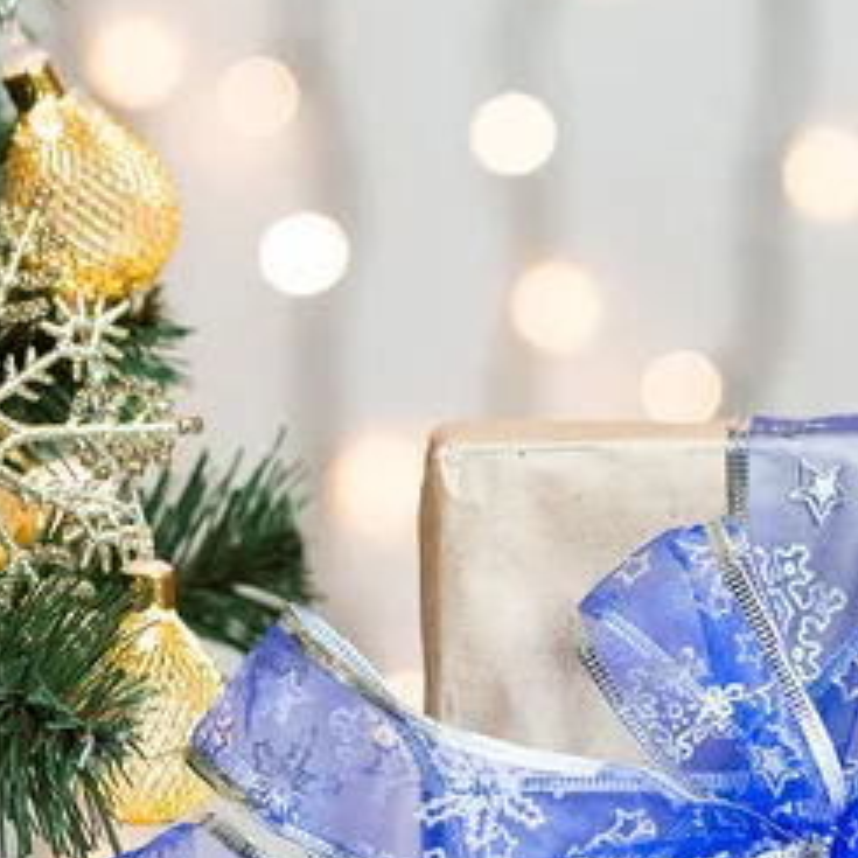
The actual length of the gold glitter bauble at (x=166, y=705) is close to 5.7 centimeters.
